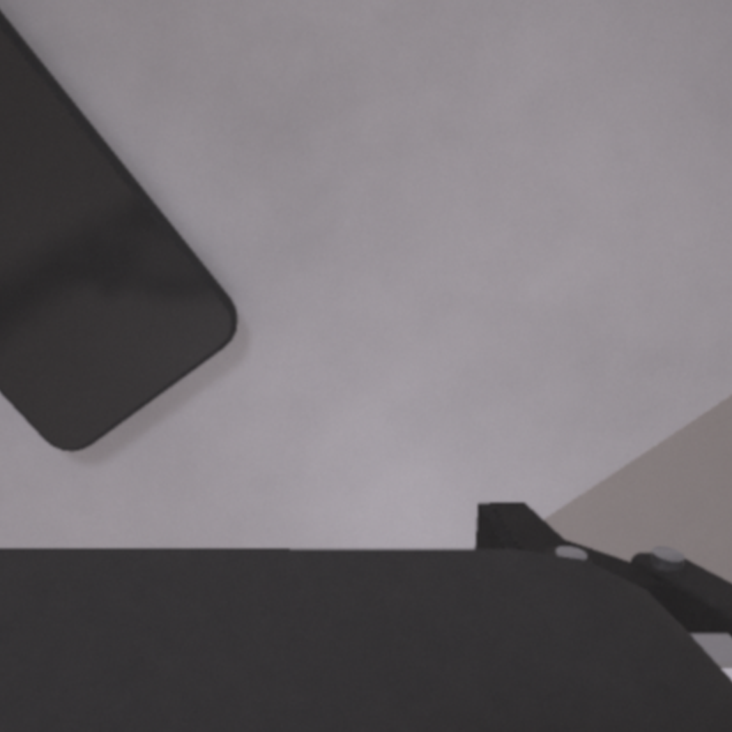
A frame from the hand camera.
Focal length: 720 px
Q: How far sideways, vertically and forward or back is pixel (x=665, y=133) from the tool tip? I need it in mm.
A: 133 right, 77 up and 100 forward
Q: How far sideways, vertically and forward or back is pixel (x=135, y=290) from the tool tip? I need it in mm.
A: 30 left, 30 up and 92 forward
